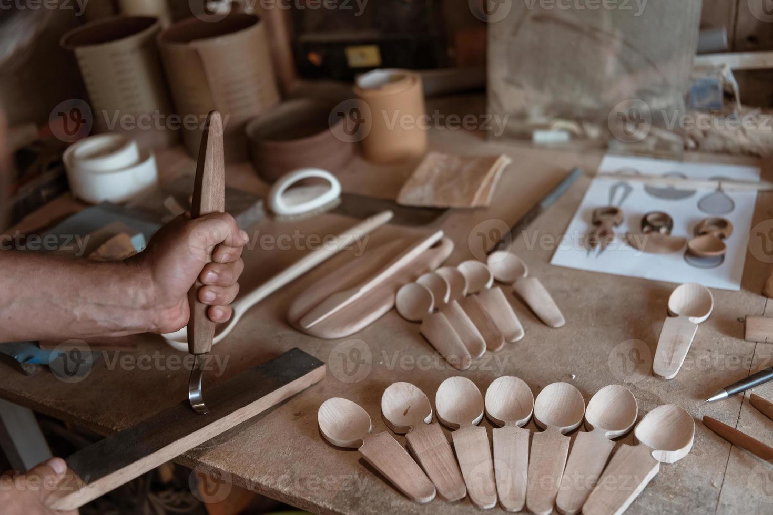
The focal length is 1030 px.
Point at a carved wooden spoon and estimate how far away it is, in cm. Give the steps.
Position in the image: (374, 446)
Opposite edges: (323, 404), (433, 497)
Size in pixels = √((433 - 323)² + (497 - 404)²) = 144 px
Real size ≈ 10.8 cm
Distance from the camera = focal length · real size / size in pixels = 1030 · 10.8 / 144 = 77.2 cm
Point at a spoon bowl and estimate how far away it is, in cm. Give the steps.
Position in the image: (667, 432)
Opposite edges: (646, 414), (689, 452)
Size in pixels = √((689 - 646)² + (452 - 414)²) = 57 px
Real size ≈ 4.2 cm
Distance from the camera = focal length · real size / size in pixels = 1030 · 4.2 / 57 = 75.9 cm
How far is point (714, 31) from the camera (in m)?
1.11
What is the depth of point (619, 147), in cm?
112.8
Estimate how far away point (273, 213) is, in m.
1.10
